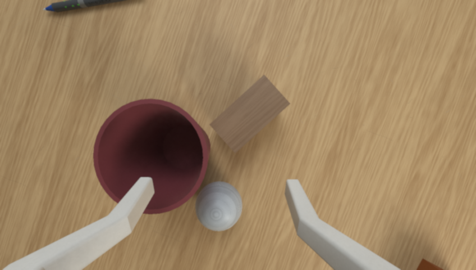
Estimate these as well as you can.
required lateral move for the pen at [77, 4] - left
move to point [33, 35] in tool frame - left by 204 millimeters, up by 81 millimeters, forward by 145 millimeters
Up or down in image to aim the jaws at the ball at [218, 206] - down
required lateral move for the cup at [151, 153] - left
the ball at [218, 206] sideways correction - left by 6 millimeters
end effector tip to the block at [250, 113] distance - 76 millimeters
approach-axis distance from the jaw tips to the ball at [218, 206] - 40 millimeters
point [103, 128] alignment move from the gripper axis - left by 75 millimeters, up by 24 millimeters
